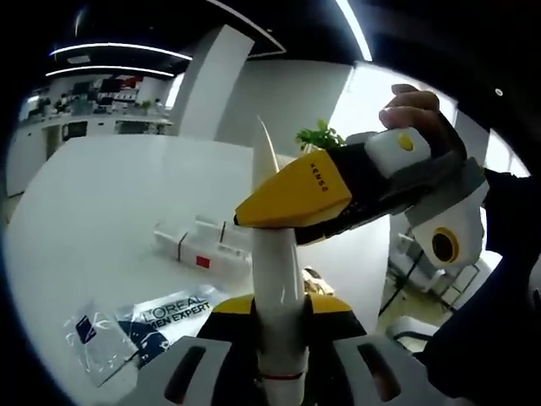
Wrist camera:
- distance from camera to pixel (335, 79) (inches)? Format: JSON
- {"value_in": 81.4}
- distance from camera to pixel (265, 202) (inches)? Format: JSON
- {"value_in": 2.9}
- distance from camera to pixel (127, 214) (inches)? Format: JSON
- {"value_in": 7.7}
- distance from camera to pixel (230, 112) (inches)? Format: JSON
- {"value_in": 123.4}
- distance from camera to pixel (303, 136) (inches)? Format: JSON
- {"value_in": 42.0}
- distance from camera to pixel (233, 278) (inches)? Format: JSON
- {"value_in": 7.4}
